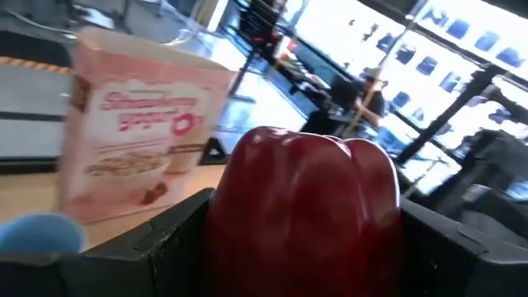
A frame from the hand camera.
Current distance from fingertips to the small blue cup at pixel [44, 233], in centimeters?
32.2 centimeters
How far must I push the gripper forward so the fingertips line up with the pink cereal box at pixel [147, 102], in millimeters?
238 millimeters
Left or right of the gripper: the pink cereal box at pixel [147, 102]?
left
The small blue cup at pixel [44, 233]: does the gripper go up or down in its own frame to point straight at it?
down
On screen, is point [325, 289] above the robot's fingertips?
no
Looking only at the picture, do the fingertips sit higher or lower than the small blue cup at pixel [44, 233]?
higher
